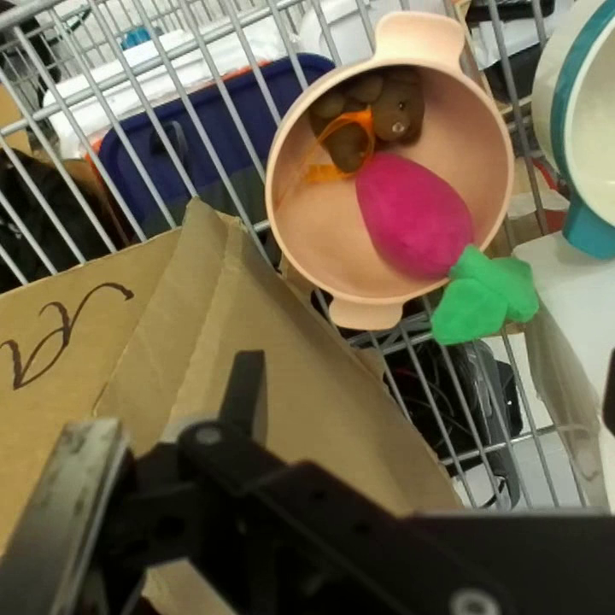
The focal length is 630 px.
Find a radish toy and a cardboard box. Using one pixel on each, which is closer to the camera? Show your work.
Radish toy: pixel (417, 216), depth: about 30.1 cm
Cardboard box: pixel (106, 342), depth: about 26.9 cm
Compare the depths: 26.9 < 30.1
Answer: cardboard box
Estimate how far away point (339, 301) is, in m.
0.33
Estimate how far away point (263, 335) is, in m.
0.30
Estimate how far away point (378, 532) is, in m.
0.08
